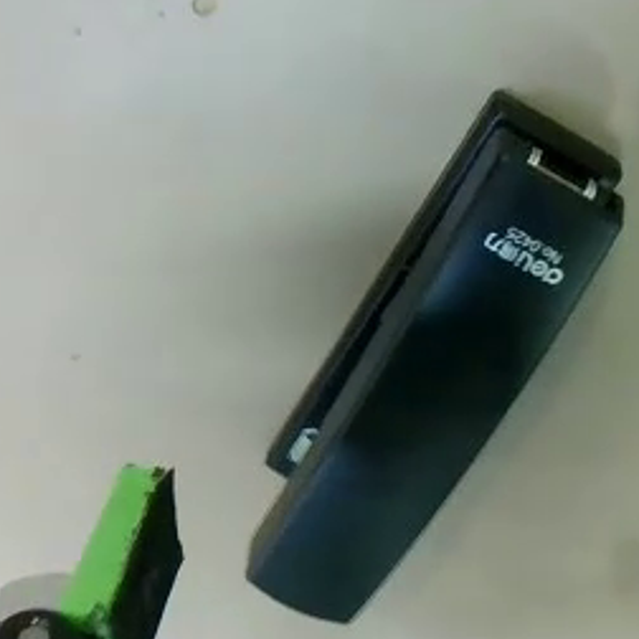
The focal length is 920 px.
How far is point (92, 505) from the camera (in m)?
0.265
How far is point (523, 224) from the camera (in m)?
0.166
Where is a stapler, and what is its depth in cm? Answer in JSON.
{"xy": [439, 351], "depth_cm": 17.2}
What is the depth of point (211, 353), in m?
0.232
